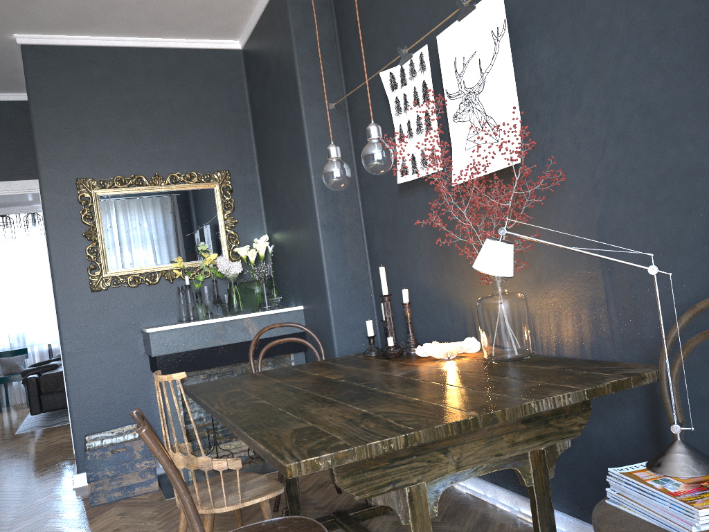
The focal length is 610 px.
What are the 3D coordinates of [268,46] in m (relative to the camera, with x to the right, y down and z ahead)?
(-0.57, -1.52, 4.07)

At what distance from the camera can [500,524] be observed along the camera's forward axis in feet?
8.33

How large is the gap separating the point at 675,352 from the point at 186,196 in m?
3.46

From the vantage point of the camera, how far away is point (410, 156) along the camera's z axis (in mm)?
2949

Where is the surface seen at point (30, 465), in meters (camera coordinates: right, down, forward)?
(-2.55, 1.49, 4.83)

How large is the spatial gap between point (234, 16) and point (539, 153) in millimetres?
2801

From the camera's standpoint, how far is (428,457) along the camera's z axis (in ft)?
5.19

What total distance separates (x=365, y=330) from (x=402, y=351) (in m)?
1.03

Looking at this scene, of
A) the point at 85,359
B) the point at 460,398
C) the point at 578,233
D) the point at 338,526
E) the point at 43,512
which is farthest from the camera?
the point at 85,359

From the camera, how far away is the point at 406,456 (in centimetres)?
156

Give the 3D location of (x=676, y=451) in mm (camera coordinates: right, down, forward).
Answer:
(767, 417, 1461)

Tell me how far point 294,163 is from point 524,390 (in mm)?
2589

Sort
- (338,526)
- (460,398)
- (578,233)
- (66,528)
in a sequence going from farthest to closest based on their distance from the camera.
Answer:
(66,528) → (338,526) → (578,233) → (460,398)

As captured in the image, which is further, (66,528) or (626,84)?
(66,528)

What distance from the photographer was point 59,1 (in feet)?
12.2

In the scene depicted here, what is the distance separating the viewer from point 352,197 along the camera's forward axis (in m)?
3.74

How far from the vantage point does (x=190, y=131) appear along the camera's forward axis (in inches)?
176

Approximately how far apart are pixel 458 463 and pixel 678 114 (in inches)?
45.3

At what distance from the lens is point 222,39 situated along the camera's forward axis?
179 inches

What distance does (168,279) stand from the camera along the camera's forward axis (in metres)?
4.31

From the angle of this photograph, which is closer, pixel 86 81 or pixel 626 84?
pixel 626 84

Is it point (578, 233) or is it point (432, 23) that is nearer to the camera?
point (578, 233)

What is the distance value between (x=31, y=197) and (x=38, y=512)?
300 cm
